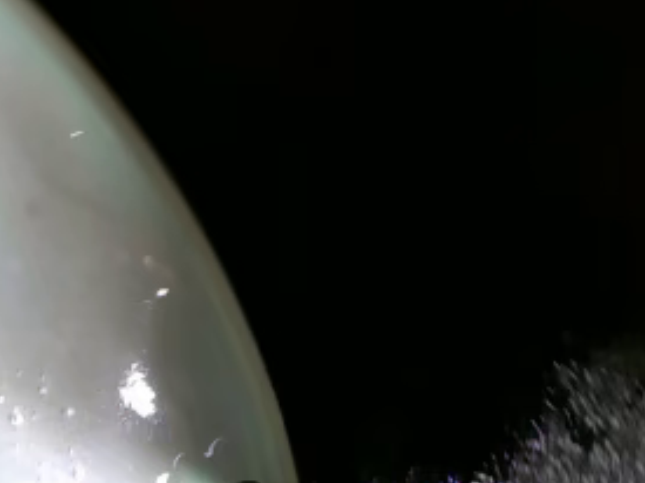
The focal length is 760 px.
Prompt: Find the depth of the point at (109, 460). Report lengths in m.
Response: About 0.093 meters from the camera.

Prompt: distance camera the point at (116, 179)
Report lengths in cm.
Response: Its depth is about 8.4 centimeters.

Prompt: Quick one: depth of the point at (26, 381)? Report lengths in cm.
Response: Looks like 9.2 centimeters.

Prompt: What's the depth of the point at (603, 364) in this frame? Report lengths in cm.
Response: It's roughly 9.2 centimeters from the lens.

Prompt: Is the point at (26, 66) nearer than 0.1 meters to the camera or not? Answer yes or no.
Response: Yes

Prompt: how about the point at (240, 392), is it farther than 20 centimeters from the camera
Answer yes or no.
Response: No

